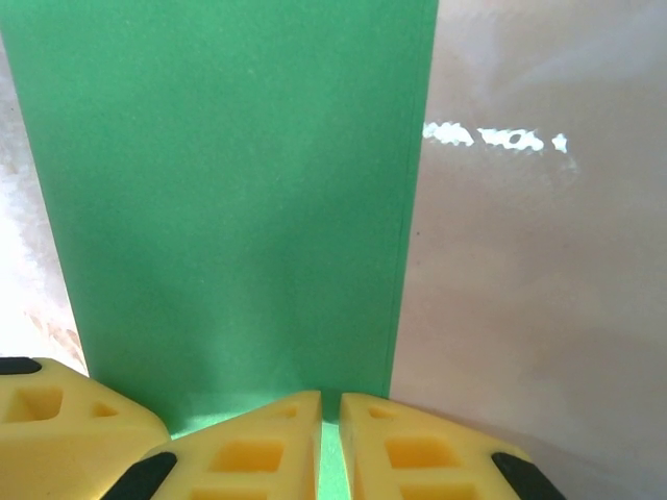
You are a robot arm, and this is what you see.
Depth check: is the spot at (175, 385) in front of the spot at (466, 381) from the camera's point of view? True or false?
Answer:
false
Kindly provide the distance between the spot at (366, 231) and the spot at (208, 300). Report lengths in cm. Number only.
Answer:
4.2
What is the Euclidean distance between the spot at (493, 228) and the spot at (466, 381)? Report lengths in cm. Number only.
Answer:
2.9
